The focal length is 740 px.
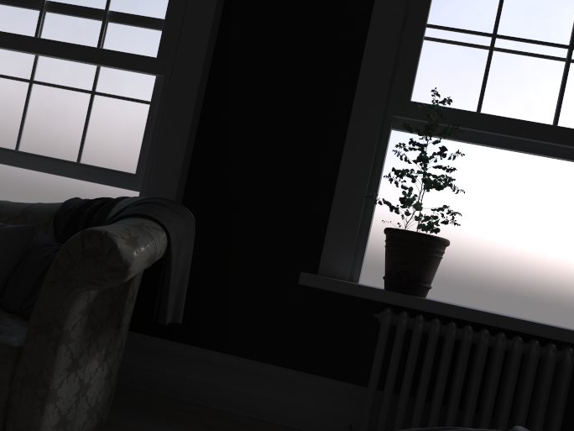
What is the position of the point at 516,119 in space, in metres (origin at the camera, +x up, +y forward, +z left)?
(0.54, 4.20, -1.29)

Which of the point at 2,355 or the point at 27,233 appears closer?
the point at 2,355

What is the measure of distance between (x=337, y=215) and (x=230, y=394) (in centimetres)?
125

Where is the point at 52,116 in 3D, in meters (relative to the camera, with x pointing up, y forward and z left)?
(0.63, 4.76, 1.49)

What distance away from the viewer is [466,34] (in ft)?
14.1

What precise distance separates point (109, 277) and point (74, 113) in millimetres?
2172

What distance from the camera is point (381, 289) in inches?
160

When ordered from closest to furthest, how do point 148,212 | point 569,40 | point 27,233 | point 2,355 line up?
point 2,355, point 148,212, point 27,233, point 569,40

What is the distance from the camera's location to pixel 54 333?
289 centimetres

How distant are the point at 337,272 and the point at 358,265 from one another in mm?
128

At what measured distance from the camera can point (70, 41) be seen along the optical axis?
4.72 m

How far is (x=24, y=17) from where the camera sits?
4.79 m

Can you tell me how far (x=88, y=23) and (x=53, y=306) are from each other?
241 centimetres

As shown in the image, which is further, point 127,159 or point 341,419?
point 127,159

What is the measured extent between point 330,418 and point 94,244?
6.68 feet

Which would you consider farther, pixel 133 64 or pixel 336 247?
pixel 133 64

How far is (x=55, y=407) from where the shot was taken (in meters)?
2.94

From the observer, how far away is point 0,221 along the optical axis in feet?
13.3

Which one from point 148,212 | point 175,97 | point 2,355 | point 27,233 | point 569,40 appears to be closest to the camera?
point 2,355

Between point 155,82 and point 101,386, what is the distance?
205 centimetres

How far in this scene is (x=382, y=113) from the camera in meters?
4.30

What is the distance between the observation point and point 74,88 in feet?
15.6

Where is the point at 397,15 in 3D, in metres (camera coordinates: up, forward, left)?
(1.15, 4.33, -0.64)
